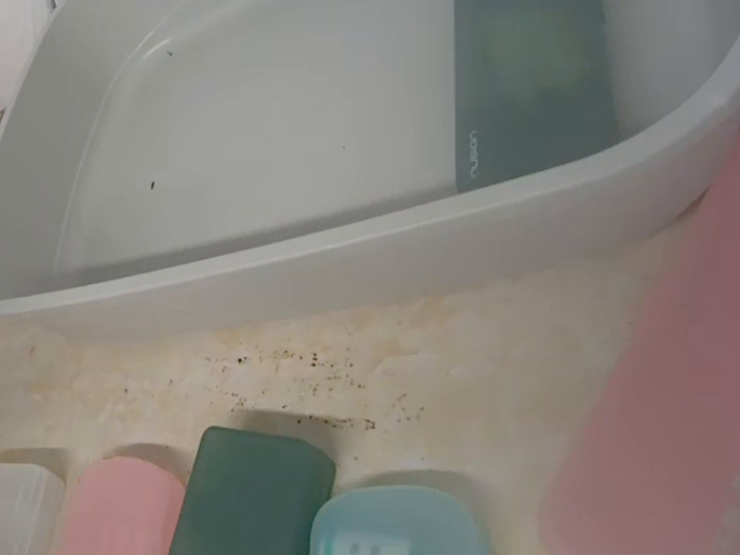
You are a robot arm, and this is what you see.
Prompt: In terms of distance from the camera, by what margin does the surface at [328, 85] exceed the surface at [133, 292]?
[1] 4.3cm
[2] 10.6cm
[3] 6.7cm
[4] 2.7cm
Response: [2]

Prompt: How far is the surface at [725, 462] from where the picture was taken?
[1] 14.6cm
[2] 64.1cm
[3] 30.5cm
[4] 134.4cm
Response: [3]

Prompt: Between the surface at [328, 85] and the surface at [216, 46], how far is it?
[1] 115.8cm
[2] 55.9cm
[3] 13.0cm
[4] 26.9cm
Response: [3]

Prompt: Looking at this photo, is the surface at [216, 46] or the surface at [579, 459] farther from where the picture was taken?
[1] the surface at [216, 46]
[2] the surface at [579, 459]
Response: [1]

